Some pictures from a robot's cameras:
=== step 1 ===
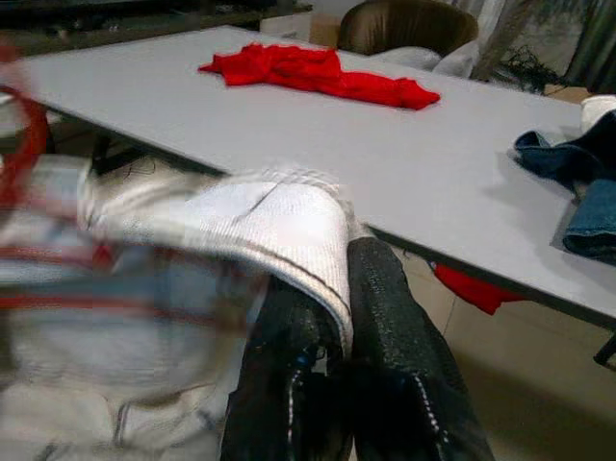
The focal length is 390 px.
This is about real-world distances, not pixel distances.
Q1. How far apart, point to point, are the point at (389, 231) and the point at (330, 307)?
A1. 30.8 cm

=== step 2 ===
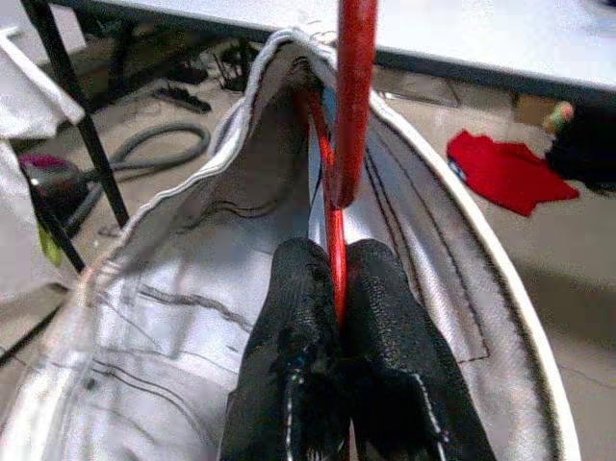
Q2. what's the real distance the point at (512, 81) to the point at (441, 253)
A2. 28.9 cm

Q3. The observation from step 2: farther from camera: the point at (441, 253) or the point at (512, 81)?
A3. the point at (512, 81)

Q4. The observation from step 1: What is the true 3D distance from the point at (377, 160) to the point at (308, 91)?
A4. 27.6 cm

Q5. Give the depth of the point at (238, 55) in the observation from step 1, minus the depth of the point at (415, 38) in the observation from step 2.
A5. 36.7 cm

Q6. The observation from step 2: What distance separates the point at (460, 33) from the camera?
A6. 36.8 cm

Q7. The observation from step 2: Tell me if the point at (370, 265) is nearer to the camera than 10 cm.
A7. yes

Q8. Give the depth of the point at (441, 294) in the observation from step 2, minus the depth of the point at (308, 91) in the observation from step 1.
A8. -58.8 cm

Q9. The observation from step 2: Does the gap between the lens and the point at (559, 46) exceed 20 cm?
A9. yes

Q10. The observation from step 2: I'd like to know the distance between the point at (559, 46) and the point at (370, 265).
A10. 38.2 cm

